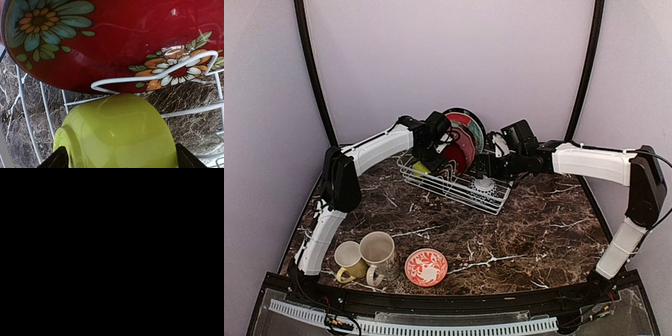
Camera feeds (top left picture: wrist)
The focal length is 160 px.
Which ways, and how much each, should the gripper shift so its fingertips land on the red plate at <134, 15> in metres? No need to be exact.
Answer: right by 0.01, up by 0.08, forward by 0.01
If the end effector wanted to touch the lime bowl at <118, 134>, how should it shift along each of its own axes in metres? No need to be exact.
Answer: left by 0.00, up by 0.02, back by 0.00
